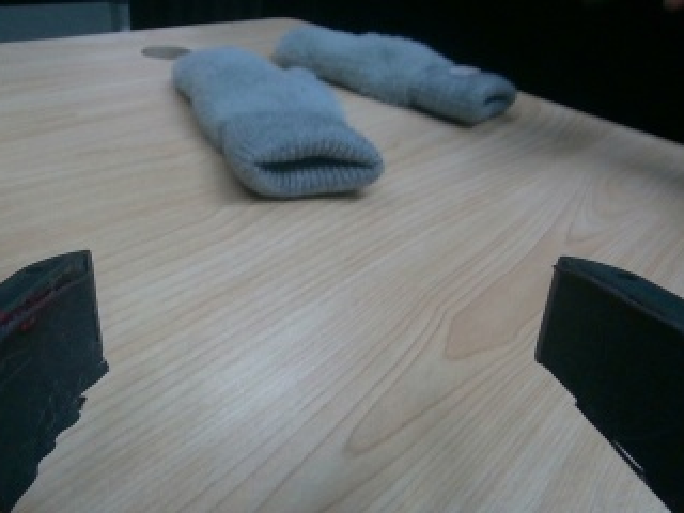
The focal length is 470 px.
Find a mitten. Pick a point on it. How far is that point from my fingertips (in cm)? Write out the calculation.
Where the fingertips would meet: pixel (315, 287), depth ≈ 11.4 cm
Mitten: pixel (387, 67), depth ≈ 39.4 cm
Ahead = object depth - fingertip depth = 39.4 - 11.4 = 28.0 cm
Right of the fingertips ≈ 8.6 cm
Down from the fingertips ≈ -16.9 cm
Total distance = sqrt(ahead^2 + right^2 + down^2) = sqrt(28.0^2 + 8.6^2 + (-16.9)^2) = 33.8 cm
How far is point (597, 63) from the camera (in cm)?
45.8
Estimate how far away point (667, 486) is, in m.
0.067
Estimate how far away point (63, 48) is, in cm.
44.2
